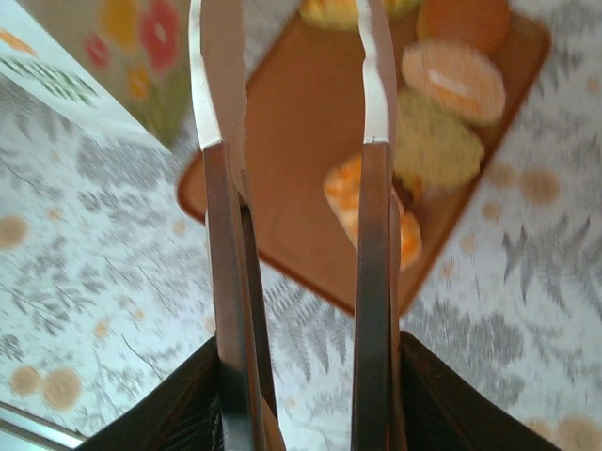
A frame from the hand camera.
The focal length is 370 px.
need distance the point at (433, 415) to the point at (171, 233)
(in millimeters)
about 361 mm
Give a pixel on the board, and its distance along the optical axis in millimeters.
(292, 122), 397 mm
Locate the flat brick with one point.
not in the image
